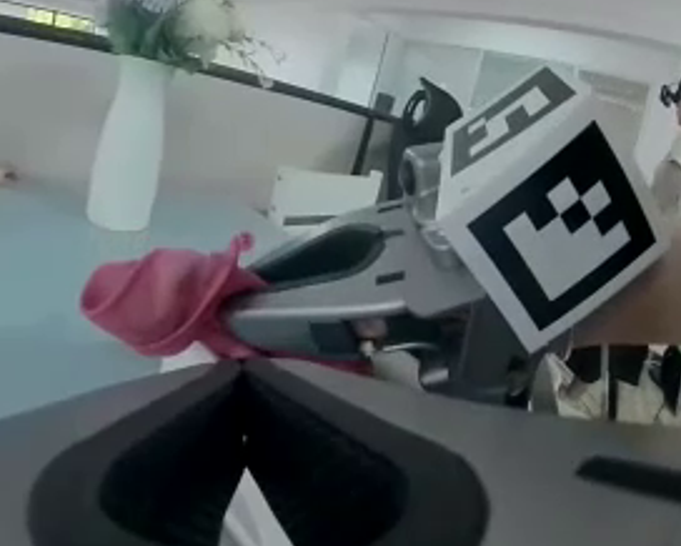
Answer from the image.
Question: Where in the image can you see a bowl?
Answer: There isn't a bowl in this view.

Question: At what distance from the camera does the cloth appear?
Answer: About 16.2 cm.

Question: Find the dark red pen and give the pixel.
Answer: I can't see the dark red pen here.

